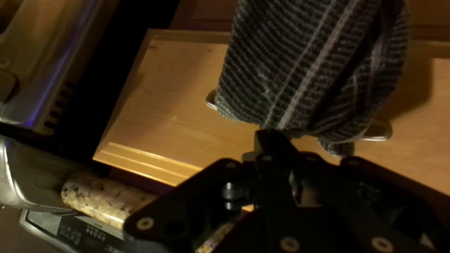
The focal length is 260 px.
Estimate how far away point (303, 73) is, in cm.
14.2
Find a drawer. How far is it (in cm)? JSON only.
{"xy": [167, 135], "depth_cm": 21.2}
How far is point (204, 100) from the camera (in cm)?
21.1
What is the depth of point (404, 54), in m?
0.131
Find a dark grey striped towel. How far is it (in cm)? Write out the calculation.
Pixel: (316, 53)
Endpoints: (229, 45), (396, 83)
Size in the image = √((396 − 229)² + (83 − 45)²) = 171 px
True size ≈ 9.4 cm
Distance from the camera = focal length × true size / size in the image = 260 × 9.4 / 171 = 14.3 cm
